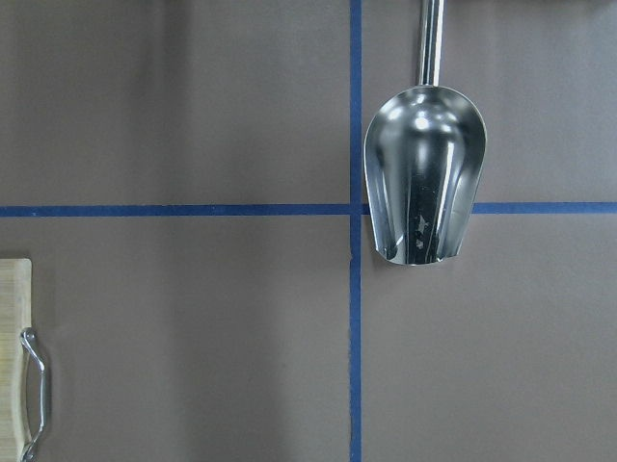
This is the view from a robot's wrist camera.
Q1. Distance of the point at <528, 95> from the lens?
A1. 39.3 cm.

Q2. Distance of the point at <253, 222> from the lens?
A2. 39.7 cm.

Q3. Distance of the point at <565, 218> from the lens?
A3. 39.1 cm.

